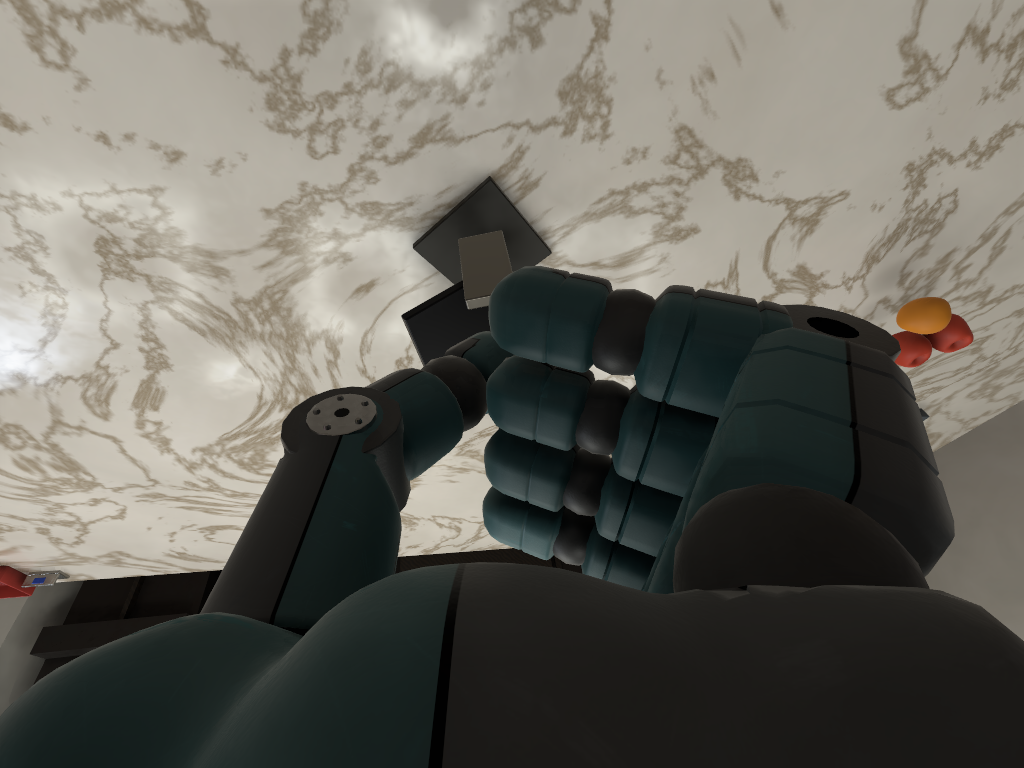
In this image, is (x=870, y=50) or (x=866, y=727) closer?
(x=866, y=727)

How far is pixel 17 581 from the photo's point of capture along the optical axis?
44.01 inches

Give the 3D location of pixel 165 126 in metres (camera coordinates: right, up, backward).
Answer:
(-0.361, 0.268, -0.435)

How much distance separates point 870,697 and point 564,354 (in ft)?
0.273

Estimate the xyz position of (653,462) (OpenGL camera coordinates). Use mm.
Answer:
(38, -21, -112)

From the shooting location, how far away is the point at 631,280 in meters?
0.676

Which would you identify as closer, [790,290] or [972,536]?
[790,290]

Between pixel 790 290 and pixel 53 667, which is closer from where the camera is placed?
pixel 790 290

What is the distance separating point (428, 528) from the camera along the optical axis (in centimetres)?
130.1

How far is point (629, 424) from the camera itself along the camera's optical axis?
4.34 inches

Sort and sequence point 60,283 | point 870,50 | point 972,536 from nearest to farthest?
point 870,50 → point 60,283 → point 972,536

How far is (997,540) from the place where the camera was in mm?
2082

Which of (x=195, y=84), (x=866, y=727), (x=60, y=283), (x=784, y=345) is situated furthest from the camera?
(x=60, y=283)

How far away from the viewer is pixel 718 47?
452 millimetres

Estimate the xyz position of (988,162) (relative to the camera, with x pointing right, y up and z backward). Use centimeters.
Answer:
(69.3, 32.2, -60.6)

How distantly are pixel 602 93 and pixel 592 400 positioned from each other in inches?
19.29

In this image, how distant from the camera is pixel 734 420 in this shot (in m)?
0.064

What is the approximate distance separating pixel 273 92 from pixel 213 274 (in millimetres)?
260

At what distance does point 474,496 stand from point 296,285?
0.769 m

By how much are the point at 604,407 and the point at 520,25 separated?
1.543 ft

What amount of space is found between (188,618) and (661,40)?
58.6 cm

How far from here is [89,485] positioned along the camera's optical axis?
0.883 metres

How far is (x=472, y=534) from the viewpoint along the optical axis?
4.556 ft
